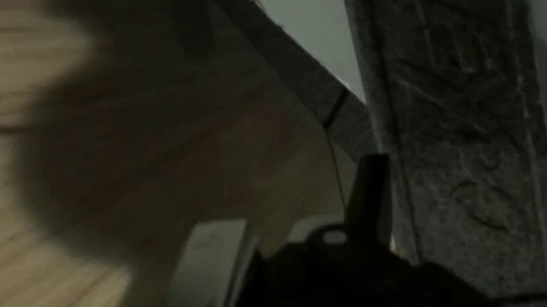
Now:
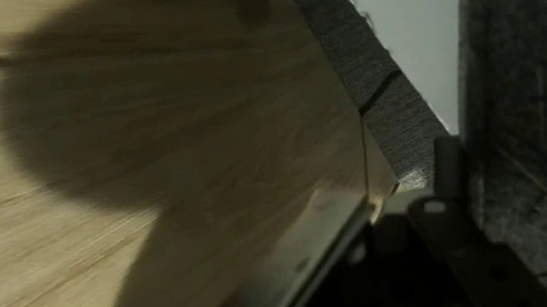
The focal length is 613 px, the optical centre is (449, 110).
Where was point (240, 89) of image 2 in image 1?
[196, 121]
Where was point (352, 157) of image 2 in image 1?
[323, 170]
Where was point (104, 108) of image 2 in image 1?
[57, 157]
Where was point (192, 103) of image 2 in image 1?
[147, 141]
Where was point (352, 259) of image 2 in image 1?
on the gripper
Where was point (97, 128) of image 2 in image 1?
[52, 177]
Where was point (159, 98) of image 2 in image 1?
[113, 139]
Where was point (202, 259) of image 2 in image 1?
hidden
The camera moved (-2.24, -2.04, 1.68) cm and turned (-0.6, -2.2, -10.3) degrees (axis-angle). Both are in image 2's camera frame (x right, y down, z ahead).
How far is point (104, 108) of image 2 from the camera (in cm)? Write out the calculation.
Same point in image 1: (57, 157)
Lens distortion: small
Without the rotation = (57, 157) rotated by (0.6, 2.2, 10.3) degrees = (88, 82)
Shift in y = 82 − 108 = -26 px
Pixels from centre = 82 − 110 = -28 px
Depth = (focal length × move down − pixels from centre × move ahead) / shift = (613 × (-2.04) − (-28) × 1.68) / (-26) = (-1250.52 − (-47.04)) / (-26) = -1203.48 / (-26) = 46.3 cm
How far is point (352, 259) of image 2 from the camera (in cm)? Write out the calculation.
Same point in image 1: it moves with the camera, so can't triangulate
Depth ≈ 10.9 cm
